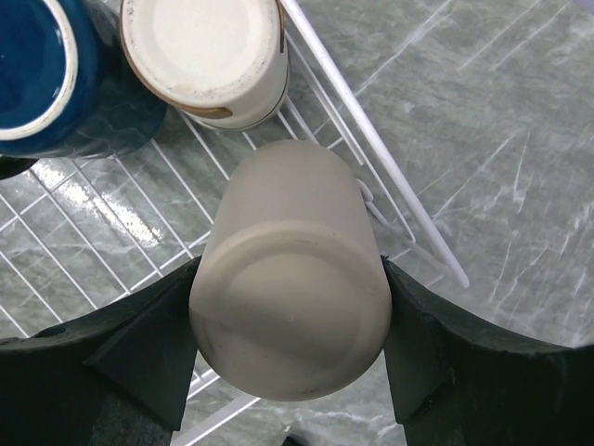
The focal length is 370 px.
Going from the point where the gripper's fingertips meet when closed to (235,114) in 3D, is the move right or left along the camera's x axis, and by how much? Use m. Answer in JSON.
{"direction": "left", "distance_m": 0.028}

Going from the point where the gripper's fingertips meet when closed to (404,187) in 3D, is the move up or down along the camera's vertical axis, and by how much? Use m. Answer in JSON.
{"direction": "up", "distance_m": 0.033}

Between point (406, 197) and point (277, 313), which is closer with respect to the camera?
point (277, 313)

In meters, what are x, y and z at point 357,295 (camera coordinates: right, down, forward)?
(0.015, 0.021, 0.104)

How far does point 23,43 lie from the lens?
0.467 feet

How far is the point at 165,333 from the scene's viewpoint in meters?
0.098

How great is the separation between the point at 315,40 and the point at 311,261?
0.088m

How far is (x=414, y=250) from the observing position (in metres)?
0.304

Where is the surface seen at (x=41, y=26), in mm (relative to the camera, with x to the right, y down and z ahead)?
(-103, -76, 142)

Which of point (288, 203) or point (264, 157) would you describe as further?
point (264, 157)

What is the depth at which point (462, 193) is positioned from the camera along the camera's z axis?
11.69 inches

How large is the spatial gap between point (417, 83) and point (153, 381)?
27.0 cm

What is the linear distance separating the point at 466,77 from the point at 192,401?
0.355 metres

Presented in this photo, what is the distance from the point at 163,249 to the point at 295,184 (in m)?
0.204

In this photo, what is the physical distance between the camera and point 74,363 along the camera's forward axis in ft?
0.199

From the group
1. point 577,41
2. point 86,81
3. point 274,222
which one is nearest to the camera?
point 274,222

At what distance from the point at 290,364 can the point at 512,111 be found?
0.910 ft

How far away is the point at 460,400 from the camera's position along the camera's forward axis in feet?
0.203

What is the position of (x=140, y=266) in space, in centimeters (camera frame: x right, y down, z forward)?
(-13.4, 3.7, 29.6)

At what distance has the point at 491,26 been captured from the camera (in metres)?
0.274

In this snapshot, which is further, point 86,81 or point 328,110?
point 328,110

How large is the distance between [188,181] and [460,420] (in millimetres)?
258

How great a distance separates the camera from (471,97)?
28.3 centimetres

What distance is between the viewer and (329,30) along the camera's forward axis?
0.886ft

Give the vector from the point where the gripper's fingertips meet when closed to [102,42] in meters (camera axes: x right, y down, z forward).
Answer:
(-0.081, -0.095, 0.005)

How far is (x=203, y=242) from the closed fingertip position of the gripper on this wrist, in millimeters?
164

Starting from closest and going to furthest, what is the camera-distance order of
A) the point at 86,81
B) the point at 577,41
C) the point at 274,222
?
the point at 274,222
the point at 86,81
the point at 577,41
